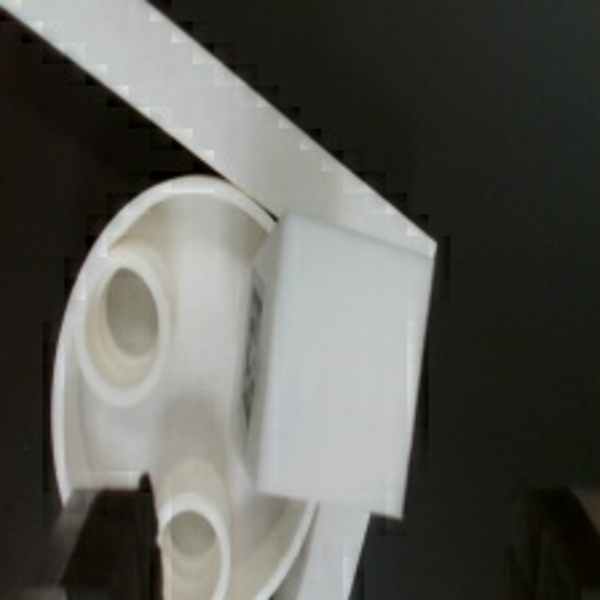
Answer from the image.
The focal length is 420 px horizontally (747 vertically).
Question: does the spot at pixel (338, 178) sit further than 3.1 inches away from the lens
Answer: Yes.

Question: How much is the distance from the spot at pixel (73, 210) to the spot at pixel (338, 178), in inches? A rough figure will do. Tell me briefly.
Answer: About 4 inches apart.

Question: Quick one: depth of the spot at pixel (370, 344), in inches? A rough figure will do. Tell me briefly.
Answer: Estimated at 4 inches.

